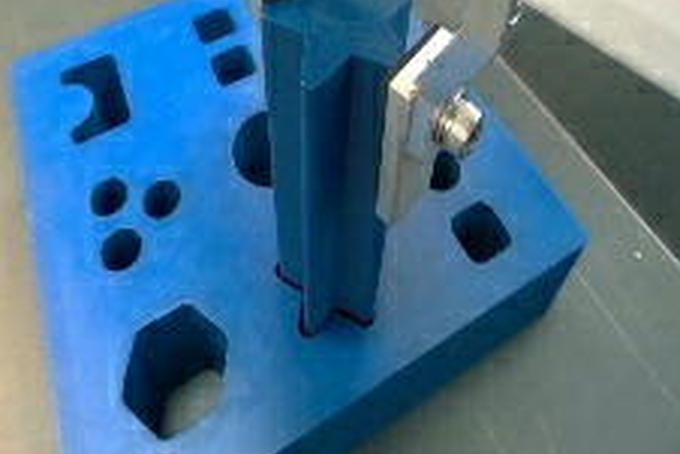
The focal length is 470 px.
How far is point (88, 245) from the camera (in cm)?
21.6
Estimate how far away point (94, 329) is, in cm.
19.7
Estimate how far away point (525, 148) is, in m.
0.308
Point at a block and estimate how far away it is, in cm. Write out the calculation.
Position in the image: (145, 136)
Endpoints: (75, 40), (358, 441)
Apparent size = √((358 − 75)² + (441 − 40)²) = 491 px
True size ≈ 24.0 cm
Distance from the camera = focal length × true size ÷ apparent size = 470 × 24.0 ÷ 491 = 23.0 cm
